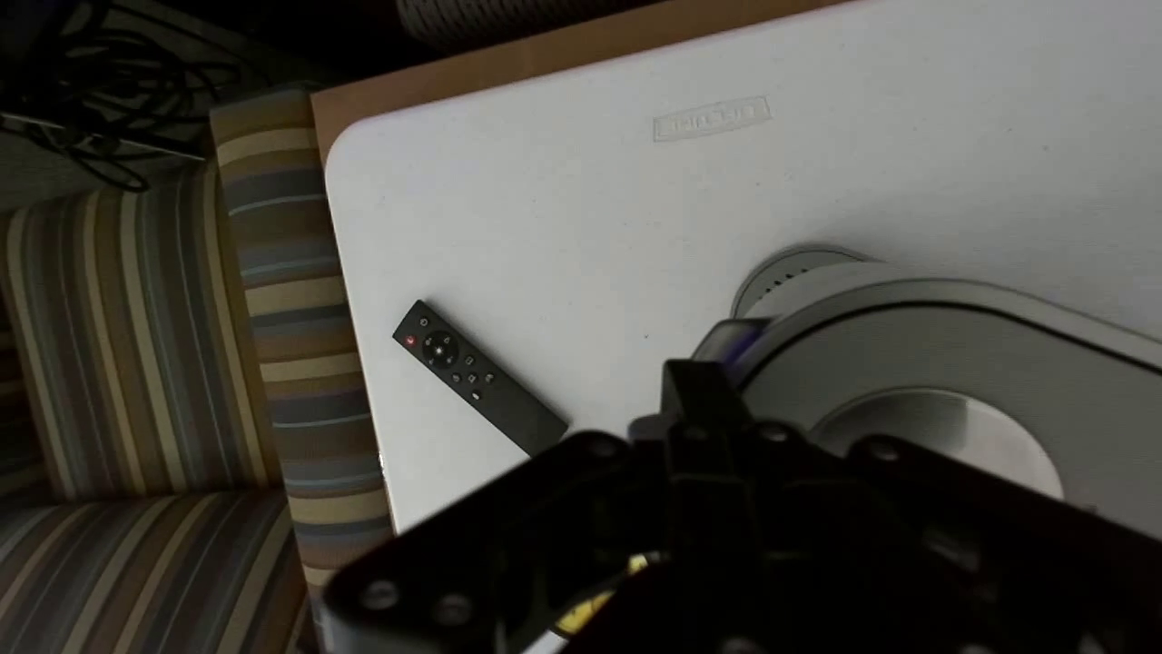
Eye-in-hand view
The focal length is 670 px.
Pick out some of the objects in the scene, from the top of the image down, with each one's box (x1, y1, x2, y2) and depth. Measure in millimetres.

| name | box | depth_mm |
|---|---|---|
| black cable | [0, 0, 270, 192] | 600 |
| striped upholstered chair | [0, 91, 392, 653] | 918 |
| black remote control | [393, 301, 567, 456] | 505 |

